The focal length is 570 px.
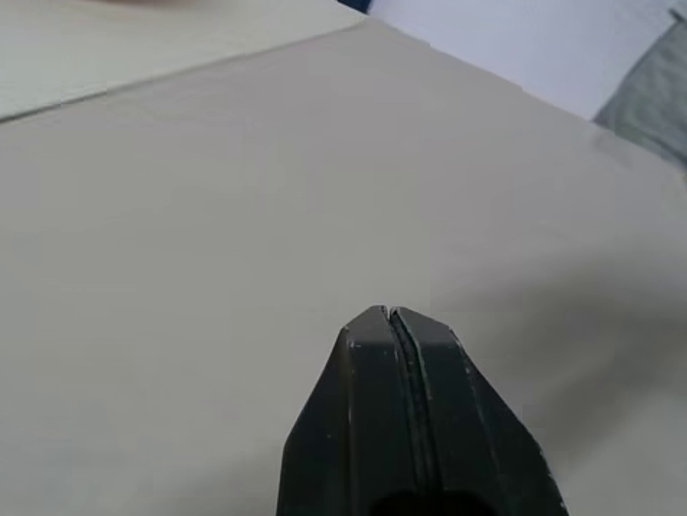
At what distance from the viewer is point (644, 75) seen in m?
0.867

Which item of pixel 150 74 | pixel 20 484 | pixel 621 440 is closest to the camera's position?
pixel 20 484

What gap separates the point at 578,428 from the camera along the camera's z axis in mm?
188

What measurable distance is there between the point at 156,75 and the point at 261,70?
84 millimetres

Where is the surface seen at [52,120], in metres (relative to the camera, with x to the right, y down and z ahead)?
(-0.110, -0.052, 0.217)

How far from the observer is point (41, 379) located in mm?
126

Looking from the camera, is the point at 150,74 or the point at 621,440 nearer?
the point at 621,440

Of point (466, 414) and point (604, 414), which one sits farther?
point (604, 414)

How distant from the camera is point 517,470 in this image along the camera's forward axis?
0.061 meters

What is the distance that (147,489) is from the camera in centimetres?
11.7

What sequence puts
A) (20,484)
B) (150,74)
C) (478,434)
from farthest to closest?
(150,74), (20,484), (478,434)

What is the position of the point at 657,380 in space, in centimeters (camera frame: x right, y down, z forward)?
(12.9, 5.0, 23.1)

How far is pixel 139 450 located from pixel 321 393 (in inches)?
2.79

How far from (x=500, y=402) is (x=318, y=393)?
0.023 m

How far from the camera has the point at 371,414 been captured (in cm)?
6.5

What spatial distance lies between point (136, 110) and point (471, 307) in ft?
0.536

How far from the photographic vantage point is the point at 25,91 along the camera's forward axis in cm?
22.3

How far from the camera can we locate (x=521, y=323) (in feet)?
0.750

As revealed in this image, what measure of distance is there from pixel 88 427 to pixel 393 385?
0.084 m

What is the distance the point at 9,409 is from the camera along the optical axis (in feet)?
0.387

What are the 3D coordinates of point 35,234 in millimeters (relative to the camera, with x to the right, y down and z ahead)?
(-89, -7, 164)

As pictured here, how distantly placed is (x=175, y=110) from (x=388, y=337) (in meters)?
0.217

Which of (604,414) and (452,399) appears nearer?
(452,399)
